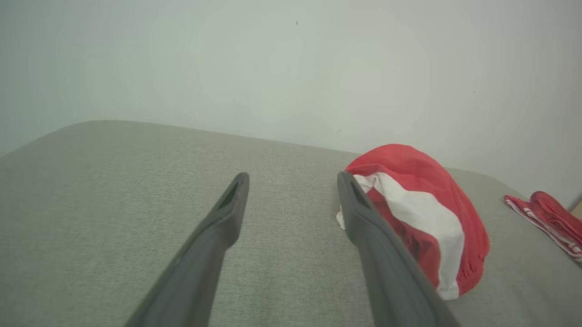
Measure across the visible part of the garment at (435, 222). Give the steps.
True size ≈ 17.7 cm
Edges: (379, 147), (479, 280)
Apparent size = sqrt((479 - 379)^2 + (280 - 147)^2) = 166 px
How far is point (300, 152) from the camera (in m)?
0.433
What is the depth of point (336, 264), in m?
0.226
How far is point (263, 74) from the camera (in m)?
0.557
